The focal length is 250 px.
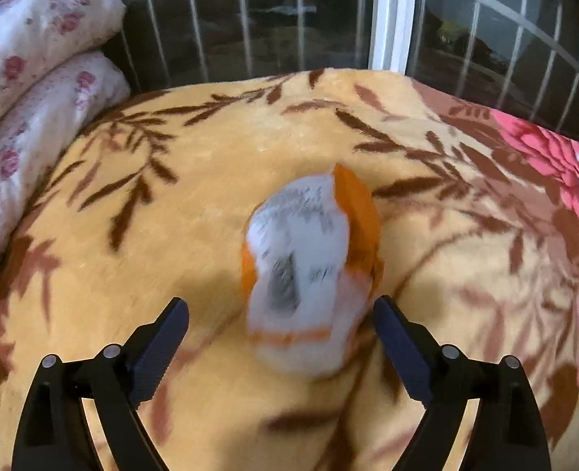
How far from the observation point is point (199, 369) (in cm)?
11.6

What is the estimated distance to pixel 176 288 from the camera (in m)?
0.145

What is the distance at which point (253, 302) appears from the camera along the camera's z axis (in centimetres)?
12.2

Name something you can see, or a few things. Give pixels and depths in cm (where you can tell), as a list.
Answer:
- barred window (280, 21)
- yellow floral blanket (199, 197): 19.1 cm

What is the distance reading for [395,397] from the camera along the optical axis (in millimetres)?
110

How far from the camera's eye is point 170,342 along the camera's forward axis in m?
0.089

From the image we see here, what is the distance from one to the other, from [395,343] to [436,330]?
6.5 centimetres

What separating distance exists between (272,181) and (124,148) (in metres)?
0.190

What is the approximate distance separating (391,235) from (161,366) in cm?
15.9

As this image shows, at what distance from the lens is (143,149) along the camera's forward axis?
23.0 cm

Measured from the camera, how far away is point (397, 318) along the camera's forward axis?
90mm

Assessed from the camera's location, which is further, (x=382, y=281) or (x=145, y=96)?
(x=145, y=96)

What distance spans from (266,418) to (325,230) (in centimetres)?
10.2

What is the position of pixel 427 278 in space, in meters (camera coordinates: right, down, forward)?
(0.092, 0.028, 0.148)

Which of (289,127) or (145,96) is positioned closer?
(289,127)

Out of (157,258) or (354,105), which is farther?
(354,105)

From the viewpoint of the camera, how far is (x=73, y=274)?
0.141m

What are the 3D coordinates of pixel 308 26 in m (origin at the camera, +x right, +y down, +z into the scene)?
(0.038, -0.383, 0.346)
